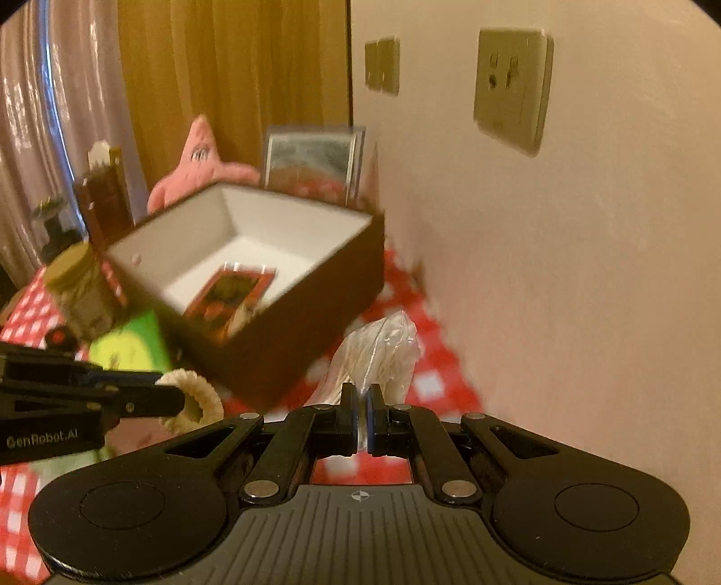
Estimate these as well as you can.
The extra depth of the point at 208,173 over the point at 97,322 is 18.6 centimeters.
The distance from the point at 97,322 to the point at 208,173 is 34.6 centimeters.
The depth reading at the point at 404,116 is 40.1 centimeters.
